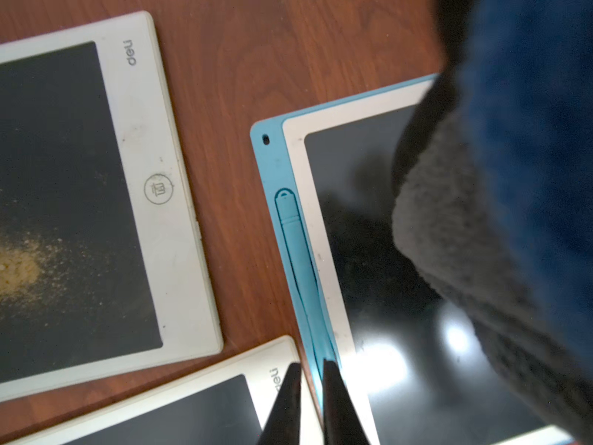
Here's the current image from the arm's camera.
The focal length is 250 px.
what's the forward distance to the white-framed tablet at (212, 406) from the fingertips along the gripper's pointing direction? For the fingertips to be even with the white-framed tablet at (212, 406), the arm must advance 0.012 meters.
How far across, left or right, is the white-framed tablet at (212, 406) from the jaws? I need to move sideways to line up with the white-framed tablet at (212, 406), and the move is 0.051 meters left.
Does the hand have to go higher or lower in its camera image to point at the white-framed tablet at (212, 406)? For pointing at the white-framed tablet at (212, 406), the required shift in the wrist image is down.
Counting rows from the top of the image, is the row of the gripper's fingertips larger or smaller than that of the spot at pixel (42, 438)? The row number is smaller for the gripper's fingertips.
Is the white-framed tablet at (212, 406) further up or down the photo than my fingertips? The white-framed tablet at (212, 406) is further down in the photo.
